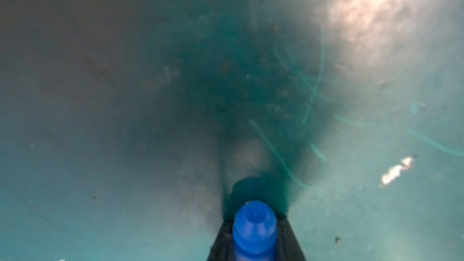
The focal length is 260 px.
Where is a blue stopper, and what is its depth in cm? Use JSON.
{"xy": [254, 225], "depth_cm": 7.9}
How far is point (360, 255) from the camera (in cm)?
10.6
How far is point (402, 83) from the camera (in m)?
0.062
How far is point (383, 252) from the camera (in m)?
0.104
